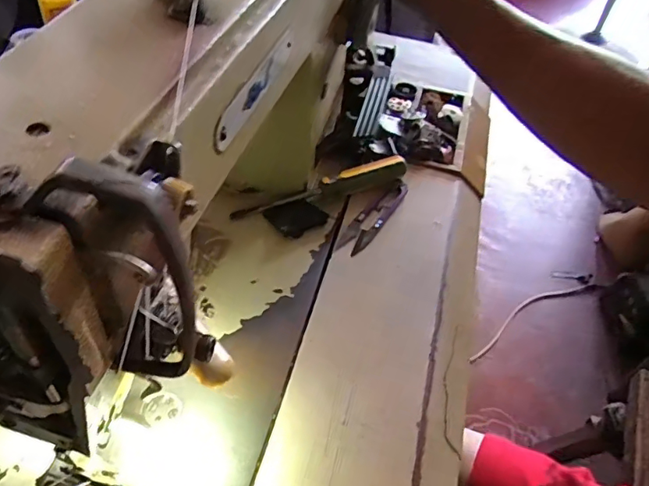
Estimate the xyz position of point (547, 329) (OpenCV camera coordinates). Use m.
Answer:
(0.579, 0.225, 1.391)

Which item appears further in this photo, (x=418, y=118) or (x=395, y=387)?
(x=418, y=118)

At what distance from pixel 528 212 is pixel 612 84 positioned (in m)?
1.401

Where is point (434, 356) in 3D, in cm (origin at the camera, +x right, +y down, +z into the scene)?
(8.0, 8.3, 38.6)

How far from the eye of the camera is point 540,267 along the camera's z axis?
156.1cm

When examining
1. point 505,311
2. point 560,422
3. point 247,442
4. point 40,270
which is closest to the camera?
point 40,270

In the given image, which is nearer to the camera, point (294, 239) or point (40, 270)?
point (40, 270)

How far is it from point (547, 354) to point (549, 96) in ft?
3.521

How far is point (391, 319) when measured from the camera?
40.3 cm

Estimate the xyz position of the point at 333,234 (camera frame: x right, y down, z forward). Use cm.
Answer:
(0.8, -0.7, 45.7)

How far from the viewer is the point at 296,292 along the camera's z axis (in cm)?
40.8

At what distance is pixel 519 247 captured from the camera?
1608mm

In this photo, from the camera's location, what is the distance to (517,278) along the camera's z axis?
60.25 inches

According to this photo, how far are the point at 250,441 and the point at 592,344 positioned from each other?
1266 mm

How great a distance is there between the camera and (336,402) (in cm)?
35.0

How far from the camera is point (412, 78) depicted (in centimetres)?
62.9

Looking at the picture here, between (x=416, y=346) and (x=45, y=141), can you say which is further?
(x=416, y=346)

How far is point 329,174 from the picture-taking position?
1.695 ft

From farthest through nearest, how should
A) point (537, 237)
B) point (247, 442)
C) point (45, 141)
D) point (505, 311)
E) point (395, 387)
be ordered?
point (537, 237) → point (505, 311) → point (395, 387) → point (247, 442) → point (45, 141)

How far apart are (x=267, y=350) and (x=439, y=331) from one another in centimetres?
13.3

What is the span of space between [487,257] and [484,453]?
1093mm

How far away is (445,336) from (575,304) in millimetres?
1191

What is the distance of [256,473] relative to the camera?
31.2cm
